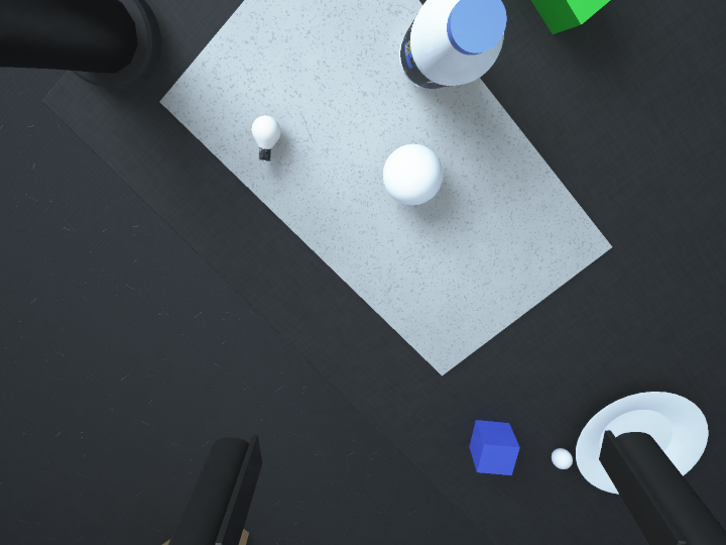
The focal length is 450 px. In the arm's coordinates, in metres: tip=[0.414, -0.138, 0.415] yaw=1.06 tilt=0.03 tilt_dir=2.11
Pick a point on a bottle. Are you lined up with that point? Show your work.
Bottle: pixel (465, 34)
Spot straight below the gripper: (384, 199)
Offset right in the image: about 0.038 m
Offset up in the image: about 0.128 m
Image right, in the arm's axes = (cos(yaw), sin(yaw)) = (cos(1.06), sin(1.06)) = (0.489, 0.872)
Image up, in the arm's axes = (-sin(yaw), cos(yaw)) = (-0.872, 0.489)
Move = offset right * image right + offset up * image up = 0.038 * (0.489, 0.872) + 0.128 * (-0.872, 0.489) = (-0.093, 0.096) m
Goal = tip + move = (0.414, -0.138) + (-0.093, 0.096) = (0.321, -0.042) m
Length of the move = sqrt((-0.093)^2 + 0.096^2) = 0.134 m
Lined up (within 0.02 m)? 0.134 >= 0.02, so no
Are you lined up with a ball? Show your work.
Ball: pixel (412, 175)
Spot straight below the gripper: (384, 199)
Offset right in the image: about 0.023 m
Offset up in the image: about 0.032 m
Image right, in the arm's axes = (cos(yaw), sin(yaw)) = (cos(1.06), sin(1.06)) = (0.489, 0.872)
Image up, in the arm's axes = (-sin(yaw), cos(yaw)) = (-0.872, 0.489)
Move = offset right * image right + offset up * image up = 0.023 * (0.489, 0.872) + 0.032 * (-0.872, 0.489) = (-0.017, 0.036) m
Goal = tip + move = (0.414, -0.138) + (-0.017, 0.036) = (0.397, -0.102) m
Length of the move = sqrt((-0.017)^2 + 0.036^2) = 0.040 m
Lined up (within 0.02 m)? 0.040 >= 0.02, so no
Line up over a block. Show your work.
Block: pixel (493, 447)
Spot straight below the gripper: (384, 199)
Offset right in the image: about 0.122 m
Offset up in the image: about -0.289 m
Image right, in the arm's axes = (cos(yaw), sin(yaw)) = (cos(1.06), sin(1.06)) = (0.489, 0.872)
Image up, in the arm's axes = (-sin(yaw), cos(yaw)) = (-0.872, 0.489)
Move = offset right * image right + offset up * image up = 0.122 * (0.489, 0.872) + (-0.289) * (-0.872, 0.489) = (0.312, -0.035) m
Goal = tip + move = (0.414, -0.138) + (0.312, -0.035) = (0.726, -0.173) m
Length of the move = sqrt(0.312^2 + (-0.035)^2) = 0.314 m
Lined up to begin with (within 0.02 m)? 0.314 >= 0.02, so no
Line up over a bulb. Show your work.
Bulb: pixel (265, 135)
Spot straight below the gripper: (384, 199)
Offset right in the image: about -0.111 m
Offset up in the image: about 0.069 m
Image right, in the arm's axes = (cos(yaw), sin(yaw)) = (cos(1.06), sin(1.06)) = (0.489, 0.872)
Image up, in the arm's axes = (-sin(yaw), cos(yaw)) = (-0.872, 0.489)
Move = offset right * image right + offset up * image up = -0.111 * (0.489, 0.872) + 0.069 * (-0.872, 0.489) = (-0.114, -0.063) m
Goal = tip + move = (0.414, -0.138) + (-0.114, -0.063) = (0.300, -0.201) m
Length of the move = sqrt((-0.114)^2 + (-0.063)^2) = 0.130 m
Lined up to begin with (within 0.02 m)? 0.130 >= 0.02, so no
